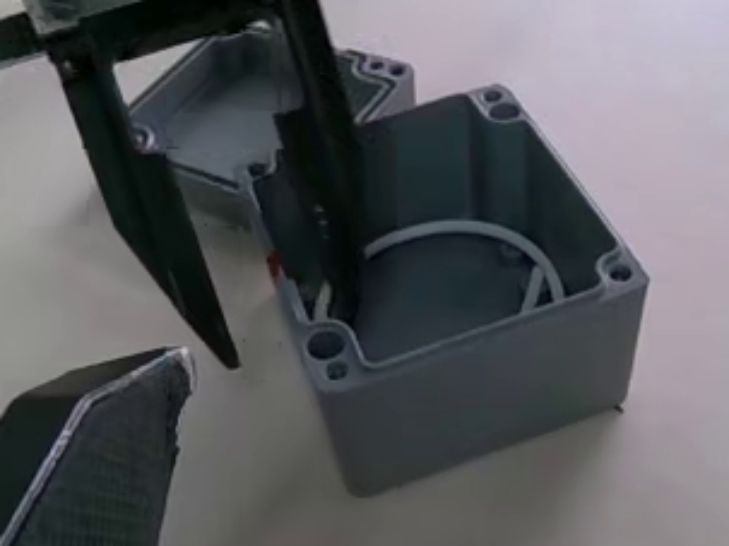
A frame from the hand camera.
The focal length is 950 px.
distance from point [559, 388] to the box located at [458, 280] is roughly 0.049 m
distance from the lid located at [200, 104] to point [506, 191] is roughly 0.122 m
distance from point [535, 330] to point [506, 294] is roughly 0.051 m
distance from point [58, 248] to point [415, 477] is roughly 0.131 m
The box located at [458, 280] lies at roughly 0.235 m from the camera.
